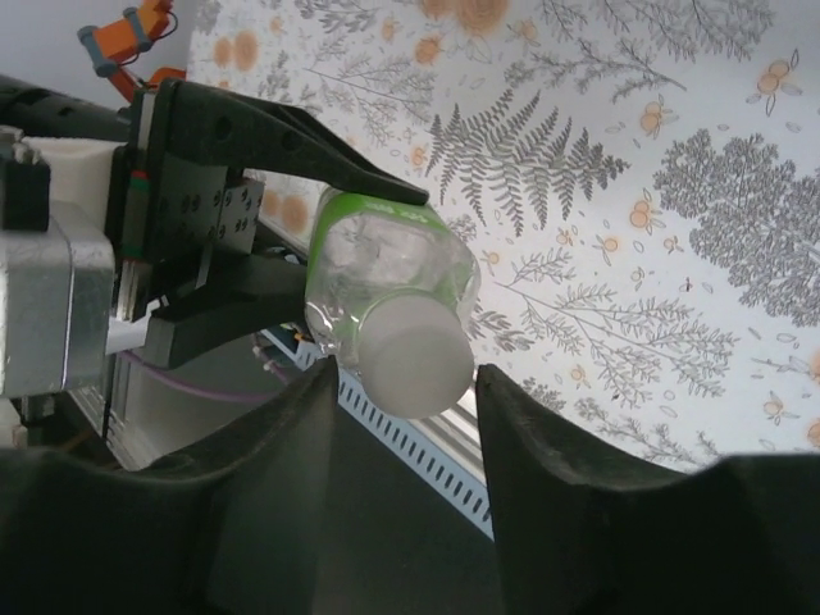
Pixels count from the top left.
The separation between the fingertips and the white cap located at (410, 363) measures 12 mm.
